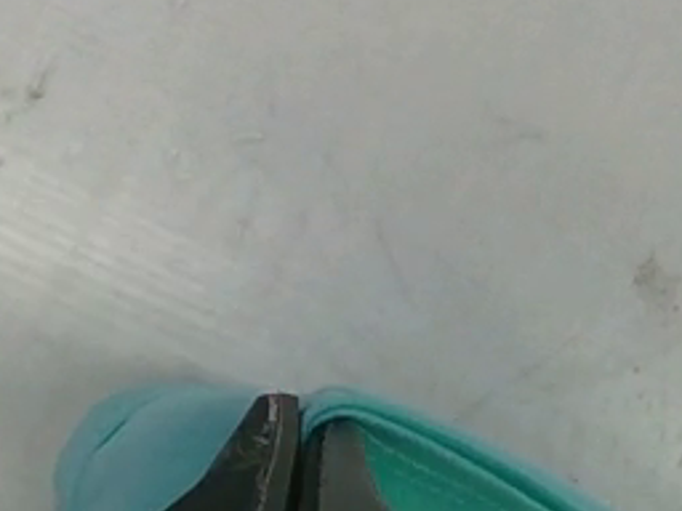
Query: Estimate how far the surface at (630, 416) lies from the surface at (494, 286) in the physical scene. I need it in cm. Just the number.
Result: 6.1
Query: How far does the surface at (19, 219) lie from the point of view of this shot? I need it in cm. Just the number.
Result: 28.5
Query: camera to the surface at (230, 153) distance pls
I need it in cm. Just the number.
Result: 29.9
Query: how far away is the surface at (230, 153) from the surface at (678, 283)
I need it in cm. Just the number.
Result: 14.6
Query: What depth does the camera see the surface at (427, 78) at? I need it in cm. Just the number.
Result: 31.5
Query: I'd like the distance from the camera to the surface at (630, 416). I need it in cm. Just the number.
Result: 32.4
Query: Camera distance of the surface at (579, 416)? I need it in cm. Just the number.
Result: 32.0
